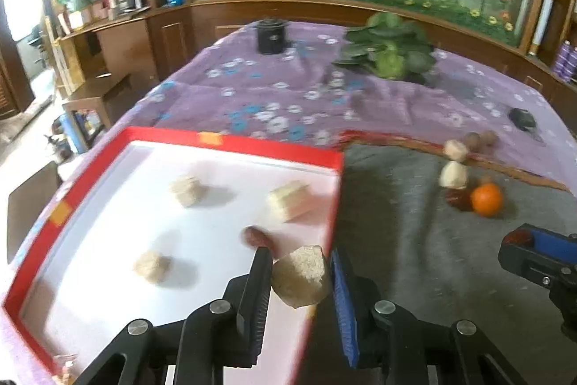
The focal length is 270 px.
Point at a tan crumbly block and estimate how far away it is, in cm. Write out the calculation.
Position in the image: (299, 275)
Edge pixels: (292, 251), (306, 305)
Apparent span = sqrt((306 - 292)**2 + (305 - 251)**2) = 56 px
Real span ~ 2.4 cm
Distance from the camera = focal length * real span / apparent span = 270 * 2.4 / 56 = 11.6 cm
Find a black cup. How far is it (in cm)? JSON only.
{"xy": [270, 29], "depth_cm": 44.7}
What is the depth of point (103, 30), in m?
1.043
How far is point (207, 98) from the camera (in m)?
0.367
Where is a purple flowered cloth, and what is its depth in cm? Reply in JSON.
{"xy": [290, 97], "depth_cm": 37.0}
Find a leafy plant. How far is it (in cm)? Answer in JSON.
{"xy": [391, 47], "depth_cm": 38.2}
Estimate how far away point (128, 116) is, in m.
0.323
